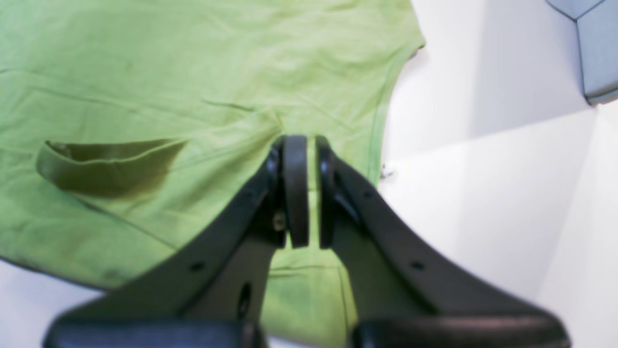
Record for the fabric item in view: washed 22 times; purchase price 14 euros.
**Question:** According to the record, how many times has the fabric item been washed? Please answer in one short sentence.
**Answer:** The fabric item has been washed 22 times.

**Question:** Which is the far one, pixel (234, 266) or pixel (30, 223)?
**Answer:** pixel (30, 223)

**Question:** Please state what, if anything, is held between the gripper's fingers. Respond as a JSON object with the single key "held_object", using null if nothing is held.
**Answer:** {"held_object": null}

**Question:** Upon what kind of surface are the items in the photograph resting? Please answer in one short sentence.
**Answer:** The items are resting on a plain white surface.

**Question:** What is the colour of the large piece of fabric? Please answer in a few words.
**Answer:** Light olive green.

